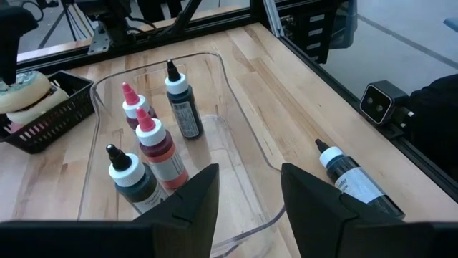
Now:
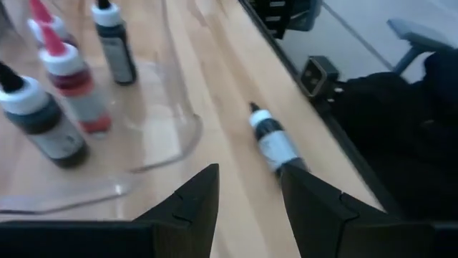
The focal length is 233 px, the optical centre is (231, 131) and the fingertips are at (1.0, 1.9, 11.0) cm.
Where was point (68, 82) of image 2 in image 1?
[157, 151]
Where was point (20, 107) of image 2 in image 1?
[127, 180]
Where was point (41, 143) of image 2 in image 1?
[140, 207]
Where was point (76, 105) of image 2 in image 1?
[162, 168]
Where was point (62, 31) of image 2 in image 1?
[146, 106]
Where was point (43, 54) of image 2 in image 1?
[136, 130]
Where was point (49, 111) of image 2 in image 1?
[147, 179]
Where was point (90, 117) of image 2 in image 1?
[174, 177]
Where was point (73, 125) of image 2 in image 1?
[161, 186]
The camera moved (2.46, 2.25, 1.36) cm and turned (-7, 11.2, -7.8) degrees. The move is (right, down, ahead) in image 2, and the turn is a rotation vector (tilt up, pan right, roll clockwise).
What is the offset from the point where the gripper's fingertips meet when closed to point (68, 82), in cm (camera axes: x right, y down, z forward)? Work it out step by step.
Match in image 1: (157, 151)
Lens distortion: small
Corrected for the turn = (157, 151) rotated by (7, -11.2, 7.8) degrees = (103, 109)
Disparity in x = 103 − 68 = 35 px
Pixels from centre = 103 − 231 = -128 px
Depth = (focal length × move right − pixels from centre × move ahead) / disparity = (233 × 2.46 − (-128) × 1.36) / 35 = (573.18 − (-174.08)) / 35 = 747.26 / 35 = 21.4 cm
Right of the camera ≈ -15.2 cm
Down from the camera ≈ -4.5 cm
From the fingertips = (right, down, depth) − fingertips = (-15.2, -4.5, 21.4) − (1.0, 1.9, 11.0) = (-16.2, -6.4, 10.4) cm
Would the fingertips close on that exact spot? no
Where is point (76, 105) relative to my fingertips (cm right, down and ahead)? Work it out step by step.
Match in image 1: (162, 168)
Lens distortion: small
Corrected for the turn = (162, 168) rotated by (7, -11.2, 7.8) degrees = (107, 127)
Disparity in x = 107 − 76 = 31 px
Pixels from centre = 107 − 231 = -124 px
Depth = (focal length × move right − pixels from centre × move ahead) / disparity = (233 × 2.46 − (-124) × 1.36) / 31 = (573.18 − (-168.64)) / 31 = 741.82 / 31 = 23.9 cm
Right of the camera ≈ -16.1 cm
Down from the camera ≈ -2.6 cm
From the fingertips = (right, down, depth) − fingertips = (-16.1, -2.6, 23.9) − (1.0, 1.9, 11.0) = (-17.1, -4.5, 12.9) cm
Would the fingertips close on that exact spot? no
